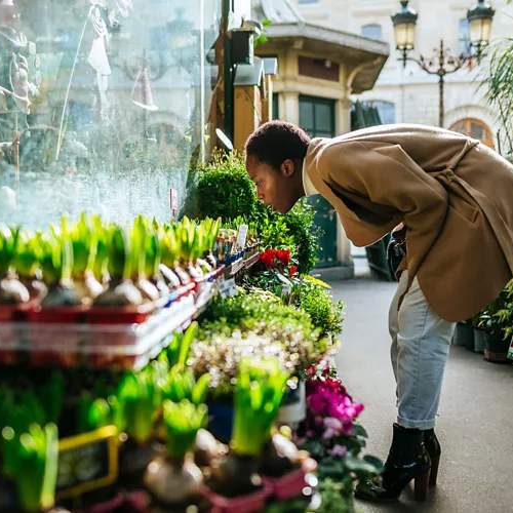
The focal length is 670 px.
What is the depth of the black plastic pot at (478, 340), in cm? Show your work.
Endpoints: (478, 327), (479, 353)
Actual span ≈ 23.7 cm
Span in pixels = √((479 − 478)² + (353 − 327)²) = 26 px
Depth = focal length × actual span ÷ span in pixels = 670 × 23.7 ÷ 26 = 610.7 cm
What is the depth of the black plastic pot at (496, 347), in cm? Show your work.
Endpoints: (496, 333), (496, 363)
Actual span ≈ 26.2 cm
Span in pixels = 363 − 333 = 30 px
Depth = focal length × actual span ÷ span in pixels = 670 × 26.2 ÷ 30 = 585.1 cm
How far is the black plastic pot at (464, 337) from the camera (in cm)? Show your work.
Endpoints: (468, 321), (468, 349)
Actual span ≈ 27.8 cm
Span in pixels = 349 − 321 = 28 px
Depth = focal length × actual span ÷ span in pixels = 670 × 27.8 ÷ 28 = 665.2 cm
